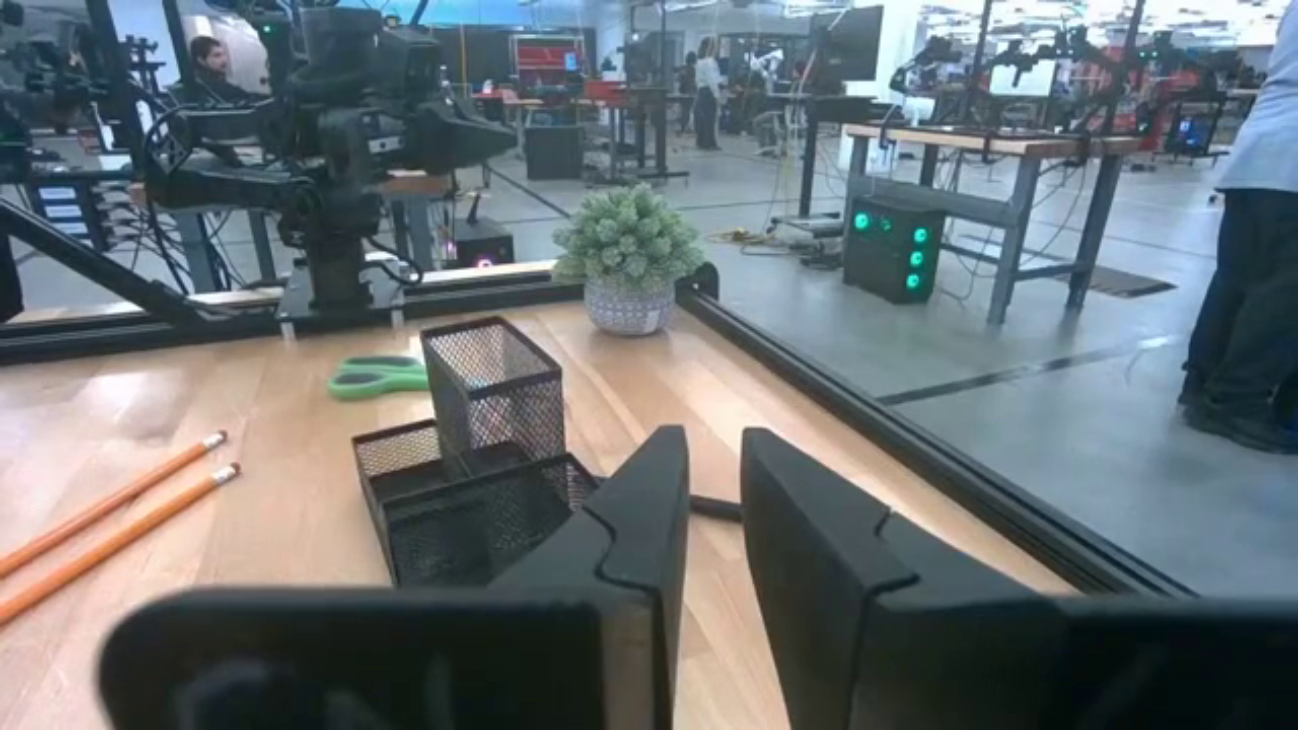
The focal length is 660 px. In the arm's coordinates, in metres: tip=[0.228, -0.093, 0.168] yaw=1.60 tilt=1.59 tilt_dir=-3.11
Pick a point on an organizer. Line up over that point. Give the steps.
Organizer: pixel (520, 396)
Spot straight below the gripper: below the picture
Error right in the picture ≈ -0.078 m
Error up in the picture ≈ 0.229 m
Picture right, in the arm's axes = (cos(yaw), sin(yaw)) = (cos(1.60), sin(1.60)) = (-0.029, 1.000)
Picture up, in the arm's axes = (-sin(yaw), cos(yaw)) = (-1.000, -0.029)
Move = error right × picture right + error up × picture up = -0.078 × (-0.029, 1.000) + 0.229 × (-1.000, -0.029) = (-0.227, -0.085) m
Target = tip + move = (0.228, -0.093) + (-0.227, -0.085) = (0.001, -0.178) m
Distance to move = √((-0.227)² + (-0.085)²) = 0.242 m
Lined up to begin with (within 0.02 m)? 0.242 ≥ 0.02, so no
